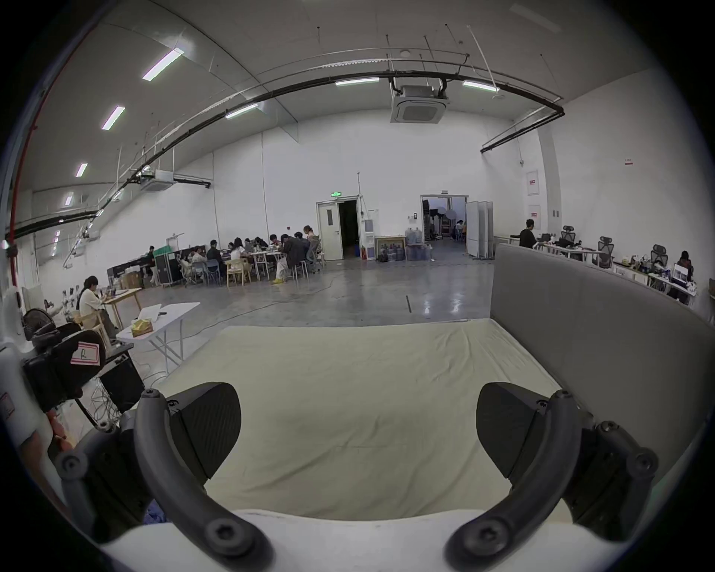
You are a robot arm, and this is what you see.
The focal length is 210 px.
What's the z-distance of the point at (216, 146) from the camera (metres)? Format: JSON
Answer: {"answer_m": 6.1}
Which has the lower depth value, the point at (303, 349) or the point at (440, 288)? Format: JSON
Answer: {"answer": "point at (303, 349)"}
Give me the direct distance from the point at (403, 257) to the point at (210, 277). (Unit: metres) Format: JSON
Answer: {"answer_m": 6.2}
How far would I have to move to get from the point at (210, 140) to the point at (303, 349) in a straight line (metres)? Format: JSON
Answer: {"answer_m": 8.9}
